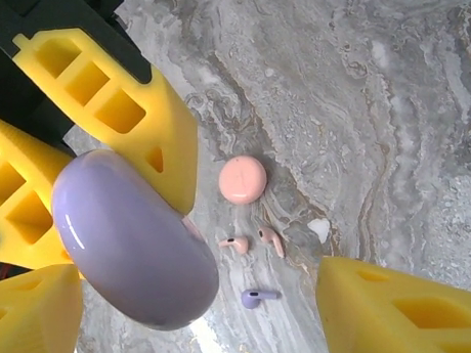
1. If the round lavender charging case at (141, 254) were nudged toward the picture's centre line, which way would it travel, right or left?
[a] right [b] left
[a]
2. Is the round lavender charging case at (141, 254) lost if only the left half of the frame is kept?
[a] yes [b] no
[b]
